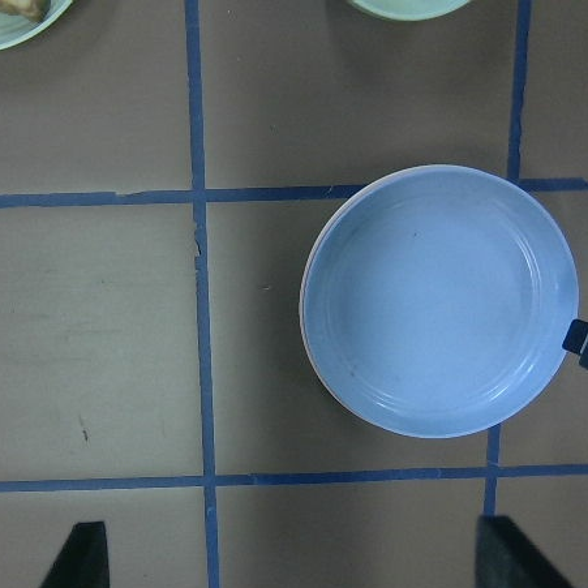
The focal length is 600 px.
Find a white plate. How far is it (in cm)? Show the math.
Location: (441, 290)
Edges: (397, 432), (478, 170)
Size in the image = √((478 − 397)² + (432 − 170)²) = 274 px
Physical size ≈ 20.8 cm
Distance from the camera = focal length × physical size / size in the image = 600 × 20.8 / 274 = 45.5 cm
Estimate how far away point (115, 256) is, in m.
0.480
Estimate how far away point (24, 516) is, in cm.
52.6
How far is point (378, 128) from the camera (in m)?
0.461
